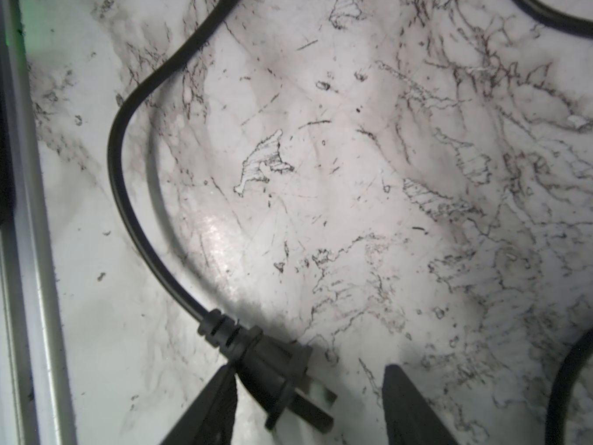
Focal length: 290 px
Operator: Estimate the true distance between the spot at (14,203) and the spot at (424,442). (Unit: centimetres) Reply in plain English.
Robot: Going straight from the spot at (14,203) to the spot at (424,442) covers 18.6 cm.
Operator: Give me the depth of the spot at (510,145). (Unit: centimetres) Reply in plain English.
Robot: The distance from the camera to the spot at (510,145) is 11.4 cm.
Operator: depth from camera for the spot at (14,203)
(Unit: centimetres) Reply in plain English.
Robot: Seen from the camera, the spot at (14,203) lies at a depth of 14.4 cm.
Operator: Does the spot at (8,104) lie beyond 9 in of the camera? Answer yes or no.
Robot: No
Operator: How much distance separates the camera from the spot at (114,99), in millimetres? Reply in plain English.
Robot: In this image, the depth of the spot at (114,99) is roughly 144 mm.
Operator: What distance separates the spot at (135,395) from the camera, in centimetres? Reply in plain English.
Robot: From where the picture was taken, the spot at (135,395) is about 12.4 cm away.
